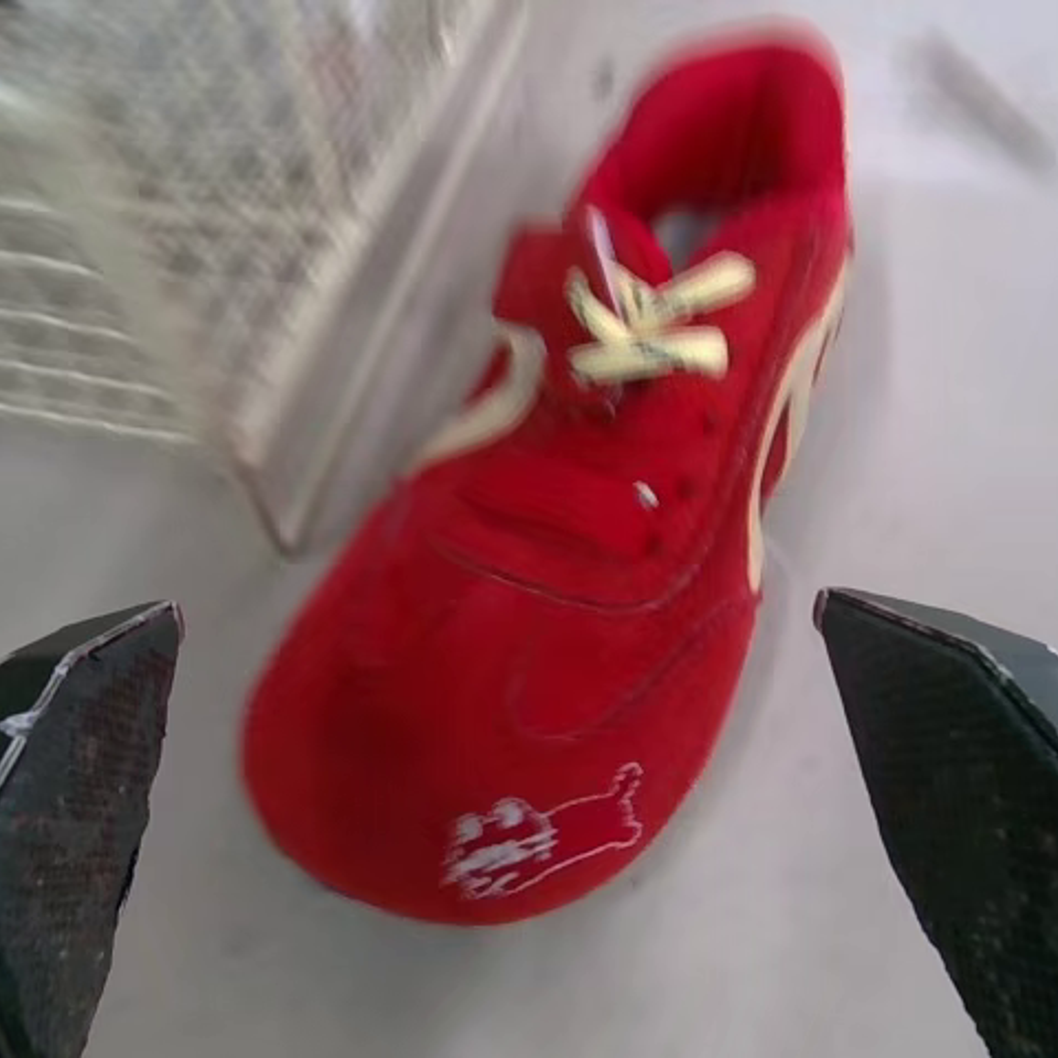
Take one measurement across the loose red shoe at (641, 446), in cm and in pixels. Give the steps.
Actual span ≈ 16.2 cm
Opposite edges: (376, 904), (844, 97)
Span in the image = √((844 - 376)² + (904 - 97)²) = 933 px
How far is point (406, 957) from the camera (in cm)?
14.4
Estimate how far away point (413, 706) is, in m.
0.13
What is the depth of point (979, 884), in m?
0.07
